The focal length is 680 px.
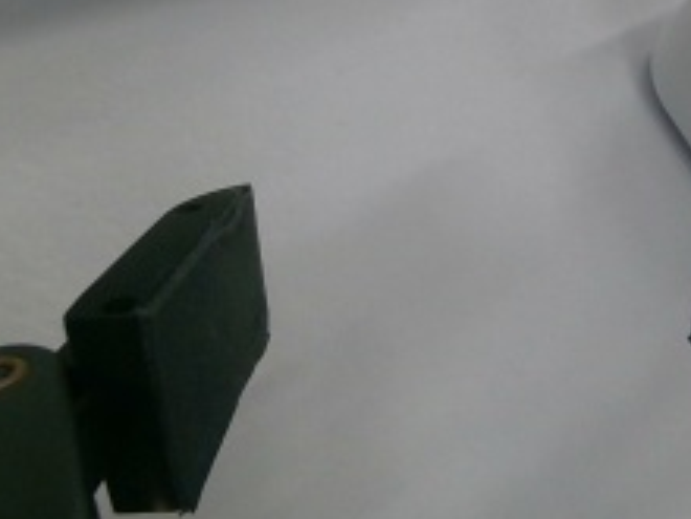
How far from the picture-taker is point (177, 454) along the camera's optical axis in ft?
0.258

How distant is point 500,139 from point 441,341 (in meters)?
0.064

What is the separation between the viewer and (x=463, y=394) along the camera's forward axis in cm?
15.7

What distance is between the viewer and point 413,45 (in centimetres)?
19.6

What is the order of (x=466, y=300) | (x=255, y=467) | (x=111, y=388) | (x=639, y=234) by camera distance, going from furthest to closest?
(x=639, y=234) → (x=466, y=300) → (x=255, y=467) → (x=111, y=388)

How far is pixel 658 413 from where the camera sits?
0.166m

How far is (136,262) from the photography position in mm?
85

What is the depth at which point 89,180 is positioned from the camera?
0.158 m

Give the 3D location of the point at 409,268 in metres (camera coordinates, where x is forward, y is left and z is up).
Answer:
(0.167, -0.016, -0.002)

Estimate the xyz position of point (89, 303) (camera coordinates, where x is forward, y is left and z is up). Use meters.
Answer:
(0.077, 0.027, -0.005)

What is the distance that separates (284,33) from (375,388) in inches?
3.88

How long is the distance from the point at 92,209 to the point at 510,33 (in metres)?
0.132

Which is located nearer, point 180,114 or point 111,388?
point 111,388

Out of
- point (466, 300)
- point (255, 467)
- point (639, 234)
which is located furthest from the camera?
point (639, 234)

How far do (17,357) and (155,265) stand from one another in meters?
0.017

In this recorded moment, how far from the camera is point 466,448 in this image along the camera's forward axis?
15.2 cm

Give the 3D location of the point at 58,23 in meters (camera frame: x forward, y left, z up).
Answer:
(0.173, 0.068, 0.057)

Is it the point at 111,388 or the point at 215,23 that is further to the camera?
the point at 215,23

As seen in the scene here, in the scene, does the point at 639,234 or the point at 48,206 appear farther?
the point at 639,234

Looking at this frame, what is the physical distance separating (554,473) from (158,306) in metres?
0.113

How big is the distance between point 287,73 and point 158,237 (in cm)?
10.2

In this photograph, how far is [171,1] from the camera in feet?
0.600

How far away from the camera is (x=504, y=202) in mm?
181
